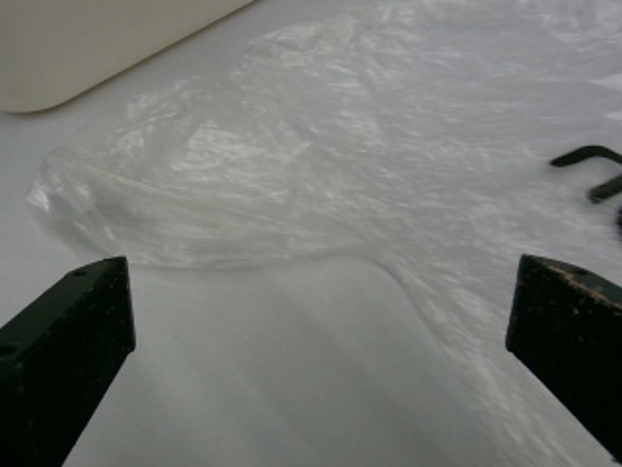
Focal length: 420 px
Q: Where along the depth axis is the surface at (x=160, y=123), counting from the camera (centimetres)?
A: 17.4
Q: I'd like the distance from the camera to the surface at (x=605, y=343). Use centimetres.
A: 7.3
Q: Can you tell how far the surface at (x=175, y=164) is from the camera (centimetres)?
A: 16.5
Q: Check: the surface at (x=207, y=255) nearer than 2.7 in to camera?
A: nope
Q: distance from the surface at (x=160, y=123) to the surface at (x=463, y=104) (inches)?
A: 5.1
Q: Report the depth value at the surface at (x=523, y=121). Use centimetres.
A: 18.4
